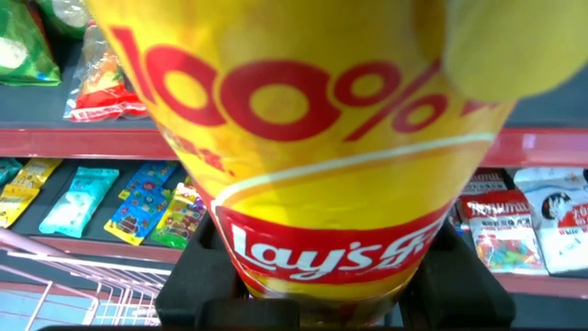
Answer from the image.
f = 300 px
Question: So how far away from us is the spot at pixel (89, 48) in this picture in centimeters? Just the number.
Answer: 35.7

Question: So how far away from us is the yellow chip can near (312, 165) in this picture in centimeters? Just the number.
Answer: 4.4

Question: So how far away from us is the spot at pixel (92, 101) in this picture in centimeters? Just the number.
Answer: 35.2

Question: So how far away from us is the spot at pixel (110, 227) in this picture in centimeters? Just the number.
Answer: 70.6

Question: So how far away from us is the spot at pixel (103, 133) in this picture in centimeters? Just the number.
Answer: 35.3

